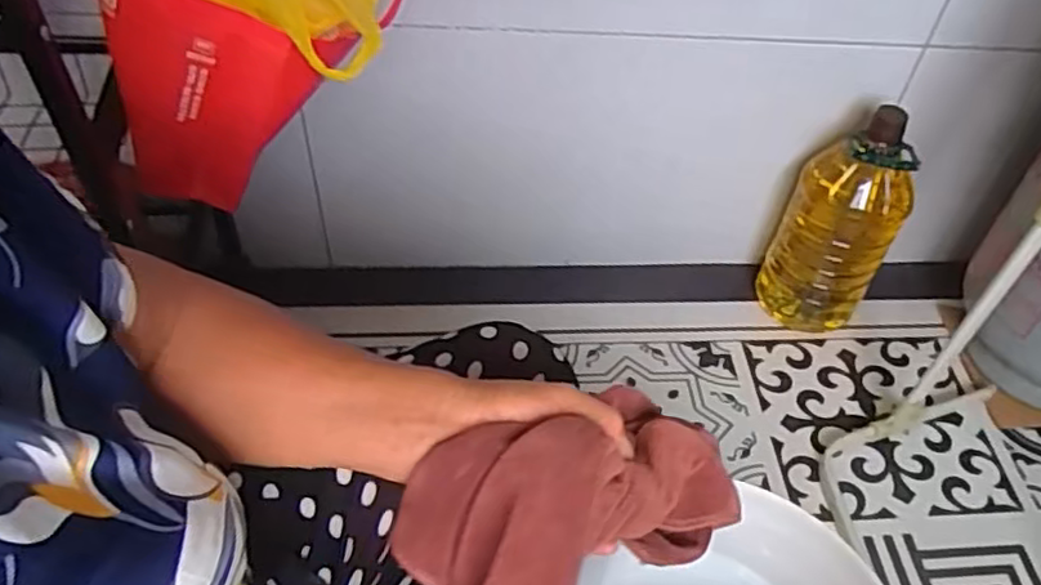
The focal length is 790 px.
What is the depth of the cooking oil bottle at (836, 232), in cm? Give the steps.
Edge pixels: (901, 108), (780, 326)
Real span ≈ 35.9 cm
Span in pixels = sqrt((901 - 780)^2 + (326 - 108)^2) = 249 px
Depth = focal length * real span / span in pixels = 790 * 35.9 / 249 = 113.9 cm
